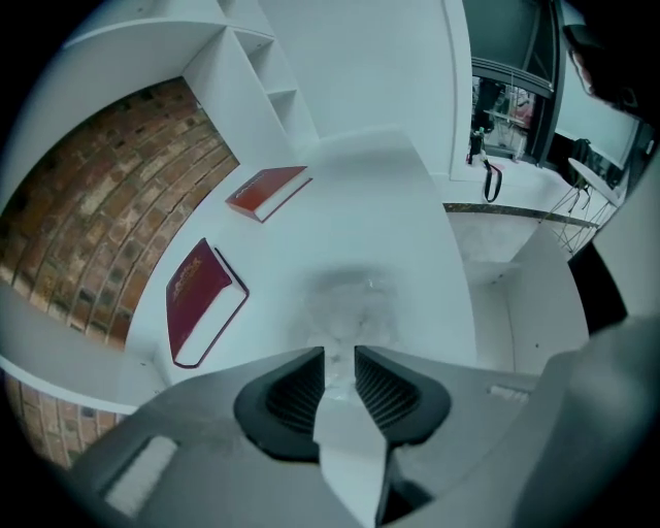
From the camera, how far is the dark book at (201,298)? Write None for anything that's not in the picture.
Approximately 179 mm.
